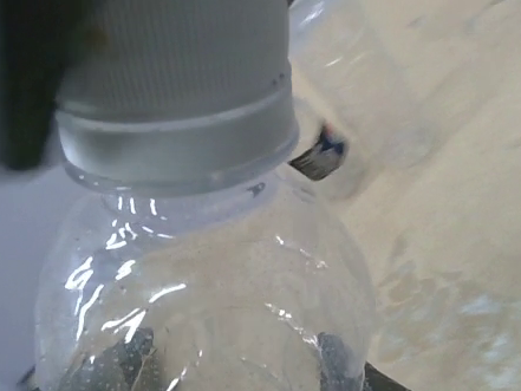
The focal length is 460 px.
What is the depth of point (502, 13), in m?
0.436
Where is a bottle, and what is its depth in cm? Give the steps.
Location: (339, 53)
Opposite edges: (321, 95), (388, 57)
Apparent size = sqrt((388 - 321)^2 + (95 - 57)^2) = 77 px
True size: about 5.8 cm
Distance from the camera = focal length * true size / apparent size = 460 * 5.8 / 77 = 34.6 cm
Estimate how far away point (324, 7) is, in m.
0.321
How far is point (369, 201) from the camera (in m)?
0.455
